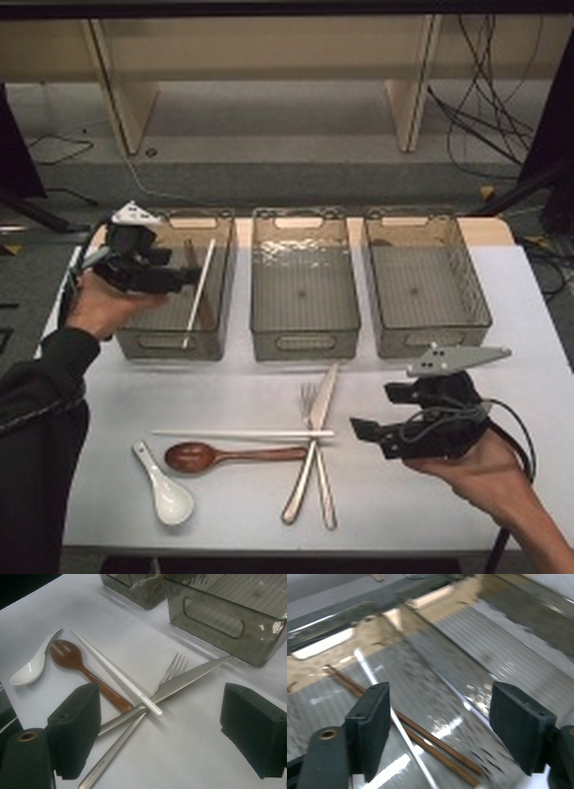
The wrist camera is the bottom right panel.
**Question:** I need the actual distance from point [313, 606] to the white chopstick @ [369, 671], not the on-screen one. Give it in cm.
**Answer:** 141.8 centimetres

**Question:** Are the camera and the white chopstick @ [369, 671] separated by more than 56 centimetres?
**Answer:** No

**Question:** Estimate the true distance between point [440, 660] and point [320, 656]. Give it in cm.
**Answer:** 16.8 centimetres

